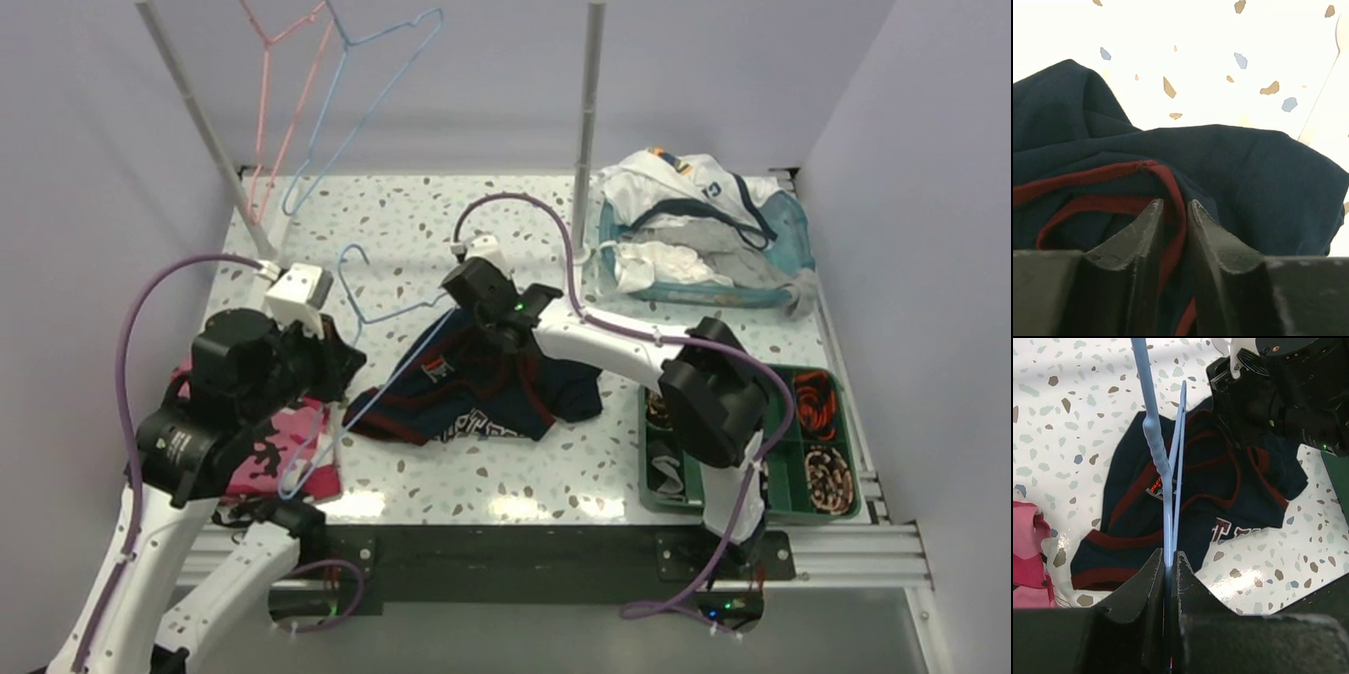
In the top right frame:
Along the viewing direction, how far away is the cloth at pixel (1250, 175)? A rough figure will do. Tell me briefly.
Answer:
Maybe 19 centimetres.
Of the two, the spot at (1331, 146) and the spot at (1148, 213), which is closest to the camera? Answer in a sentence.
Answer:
It looks like the spot at (1148, 213) is nearer.
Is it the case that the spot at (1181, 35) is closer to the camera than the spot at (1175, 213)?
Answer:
no
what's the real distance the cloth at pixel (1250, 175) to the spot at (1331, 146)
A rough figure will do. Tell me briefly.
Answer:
Estimated: 12 centimetres.
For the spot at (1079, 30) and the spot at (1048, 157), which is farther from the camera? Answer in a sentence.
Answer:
The spot at (1079, 30) is further.
